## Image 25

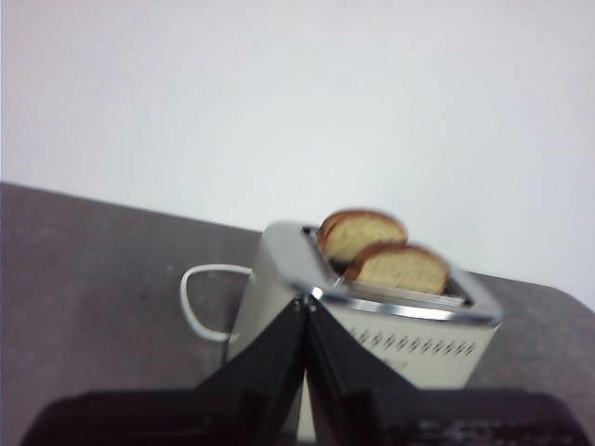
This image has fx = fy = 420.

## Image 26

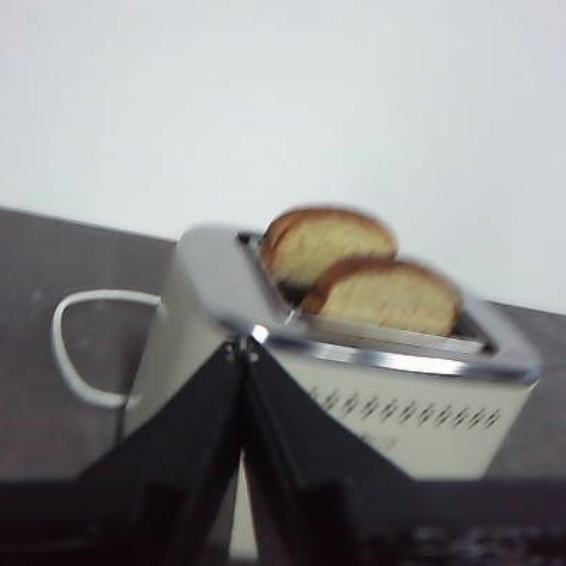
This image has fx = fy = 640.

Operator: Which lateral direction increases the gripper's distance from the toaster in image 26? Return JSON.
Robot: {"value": "left"}
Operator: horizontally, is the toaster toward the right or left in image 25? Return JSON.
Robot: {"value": "right"}
